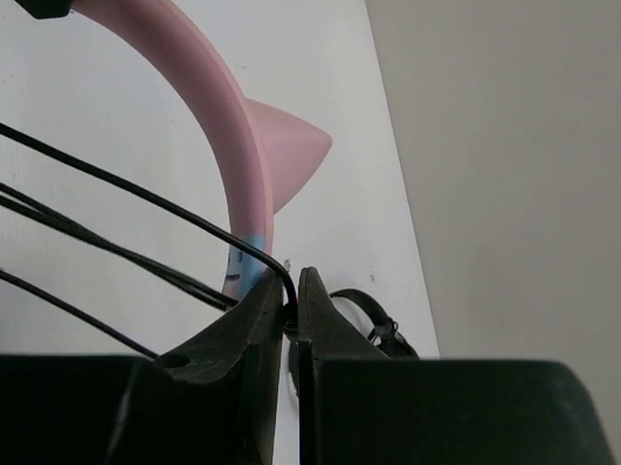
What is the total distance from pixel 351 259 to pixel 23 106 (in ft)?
1.304

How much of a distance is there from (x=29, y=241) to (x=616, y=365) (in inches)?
25.63

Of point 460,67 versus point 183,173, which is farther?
point 460,67

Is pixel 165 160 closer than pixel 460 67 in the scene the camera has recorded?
Yes

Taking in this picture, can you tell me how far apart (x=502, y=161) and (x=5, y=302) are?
60.1 cm

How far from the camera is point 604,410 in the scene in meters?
0.585

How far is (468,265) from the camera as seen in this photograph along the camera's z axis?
0.689 metres

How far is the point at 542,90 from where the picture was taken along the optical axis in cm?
60.0

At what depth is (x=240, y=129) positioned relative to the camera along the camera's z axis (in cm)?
14.7

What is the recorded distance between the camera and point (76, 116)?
36.1 centimetres

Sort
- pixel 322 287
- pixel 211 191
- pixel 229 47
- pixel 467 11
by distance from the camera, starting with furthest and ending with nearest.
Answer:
pixel 467 11 → pixel 229 47 → pixel 211 191 → pixel 322 287

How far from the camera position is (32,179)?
330mm

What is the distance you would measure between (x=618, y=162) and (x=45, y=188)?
612mm

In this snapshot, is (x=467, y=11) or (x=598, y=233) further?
(x=467, y=11)

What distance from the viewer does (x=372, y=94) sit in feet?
2.377

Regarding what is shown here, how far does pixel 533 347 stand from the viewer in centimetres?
63.7

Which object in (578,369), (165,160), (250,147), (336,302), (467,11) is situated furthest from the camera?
(467,11)

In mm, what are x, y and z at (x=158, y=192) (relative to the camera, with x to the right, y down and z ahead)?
(-135, -36, 405)

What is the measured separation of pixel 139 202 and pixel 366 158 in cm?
37.3

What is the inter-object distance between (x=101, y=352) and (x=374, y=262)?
15.23 inches

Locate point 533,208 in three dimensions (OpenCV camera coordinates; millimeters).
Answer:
(303, -33, 620)

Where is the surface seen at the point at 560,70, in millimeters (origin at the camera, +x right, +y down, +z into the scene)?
(324, -210, 583)

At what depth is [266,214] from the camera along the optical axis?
14.9 centimetres
